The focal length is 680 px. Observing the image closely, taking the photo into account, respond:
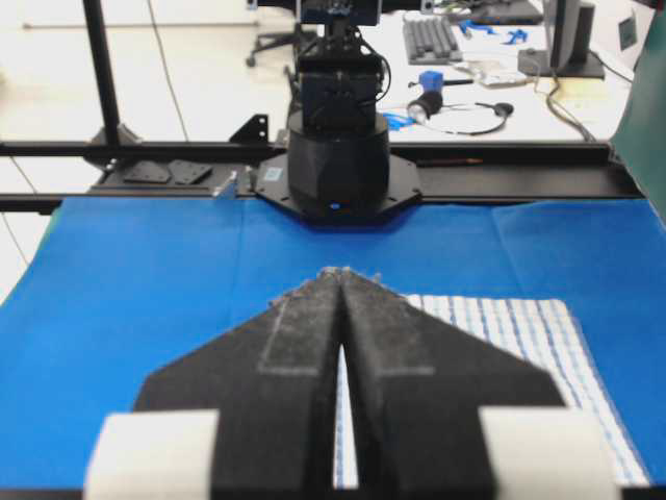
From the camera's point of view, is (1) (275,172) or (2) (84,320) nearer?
(2) (84,320)

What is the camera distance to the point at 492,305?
638 millimetres

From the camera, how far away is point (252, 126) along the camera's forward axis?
0.927 m

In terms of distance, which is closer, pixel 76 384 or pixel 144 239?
pixel 76 384

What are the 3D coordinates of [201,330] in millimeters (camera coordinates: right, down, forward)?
(-114, 63, 604)

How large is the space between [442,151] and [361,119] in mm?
237

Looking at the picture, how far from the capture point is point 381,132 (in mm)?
735

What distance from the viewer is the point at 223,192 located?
0.825 meters

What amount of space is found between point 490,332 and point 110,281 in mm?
370

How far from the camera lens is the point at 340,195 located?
0.761 m

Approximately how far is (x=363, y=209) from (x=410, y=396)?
686mm

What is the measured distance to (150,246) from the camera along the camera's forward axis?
731 millimetres

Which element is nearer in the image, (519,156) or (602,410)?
(602,410)

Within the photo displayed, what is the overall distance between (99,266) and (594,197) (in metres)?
0.584

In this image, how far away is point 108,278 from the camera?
67.7cm

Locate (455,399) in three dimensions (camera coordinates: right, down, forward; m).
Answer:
(0.015, 0.017, 0.081)

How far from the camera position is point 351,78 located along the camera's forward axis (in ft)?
2.197

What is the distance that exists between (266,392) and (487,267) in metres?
0.638

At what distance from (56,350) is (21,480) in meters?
0.140

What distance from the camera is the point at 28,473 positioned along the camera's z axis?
18.50 inches

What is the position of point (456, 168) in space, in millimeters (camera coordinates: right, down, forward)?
(170, -122, 904)
